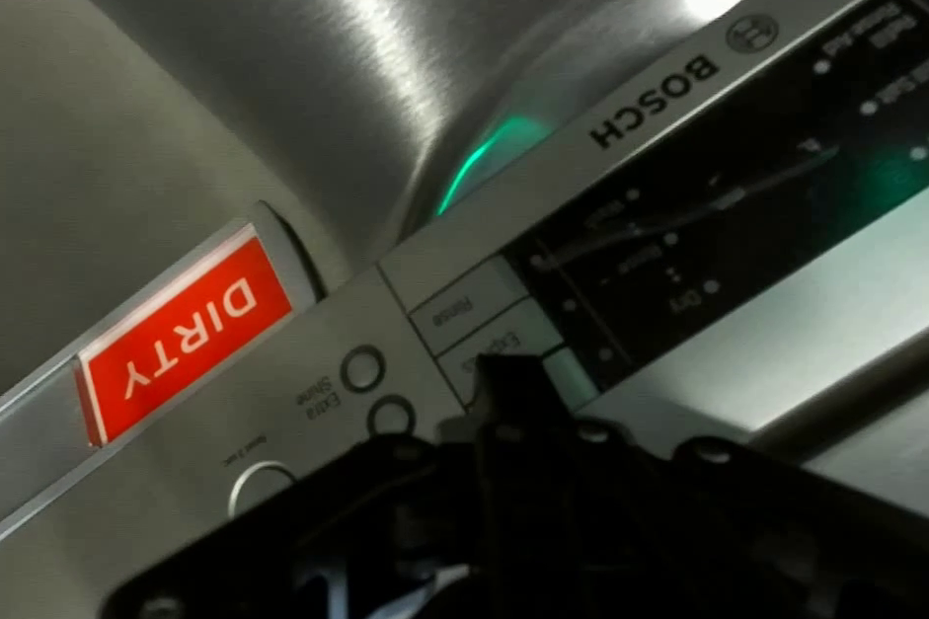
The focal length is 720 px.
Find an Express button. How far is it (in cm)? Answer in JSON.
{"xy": [497, 340], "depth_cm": 18.2}
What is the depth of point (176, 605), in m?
0.085
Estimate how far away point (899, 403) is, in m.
0.157
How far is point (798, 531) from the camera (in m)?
0.106
